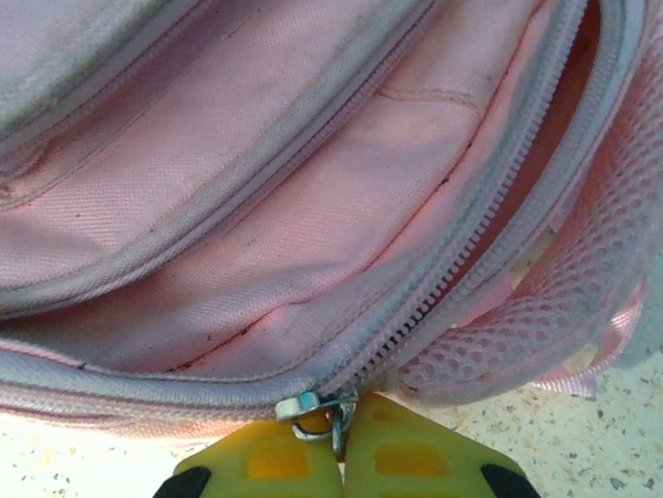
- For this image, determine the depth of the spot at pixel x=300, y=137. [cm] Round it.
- ~9 centimetres.
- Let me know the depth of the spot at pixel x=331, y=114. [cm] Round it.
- ~9 centimetres.
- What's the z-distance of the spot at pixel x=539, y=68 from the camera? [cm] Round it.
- ~9 centimetres.
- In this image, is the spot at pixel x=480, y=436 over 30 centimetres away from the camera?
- No.
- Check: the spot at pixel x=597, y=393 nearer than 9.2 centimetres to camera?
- No.
